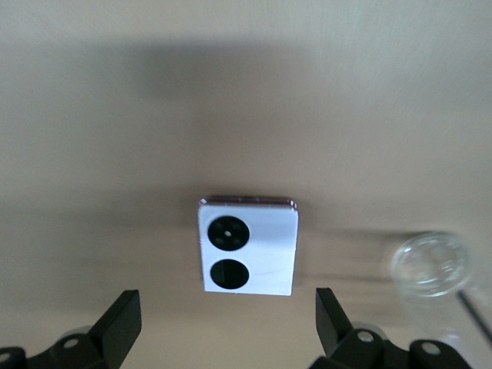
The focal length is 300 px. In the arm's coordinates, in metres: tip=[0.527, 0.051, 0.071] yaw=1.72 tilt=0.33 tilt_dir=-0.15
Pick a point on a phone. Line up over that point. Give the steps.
Phone: at (247, 246)
Going straight down, the gripper lands at: (241, 227)
Error right in the picture: about 0.005 m
Error up in the picture: about -0.017 m
Picture right, in the arm's axes = (cos(yaw), sin(yaw)) = (cos(1.72), sin(1.72)) = (-0.149, 0.989)
Picture up, in the arm's axes = (-sin(yaw), cos(yaw)) = (-0.989, -0.149)
Move = error right * picture right + error up * picture up = 0.005 * (-0.149, 0.989) + (-0.017) * (-0.989, -0.149) = (0.016, 0.007) m
Target = tip + move = (0.527, 0.051) + (0.016, 0.007) = (0.543, 0.058) m
Length of the move = sqrt(0.016^2 + 0.007^2) = 0.017 m
Lined up to begin with (within 0.02 m)? 0.017 < 0.02, so yes
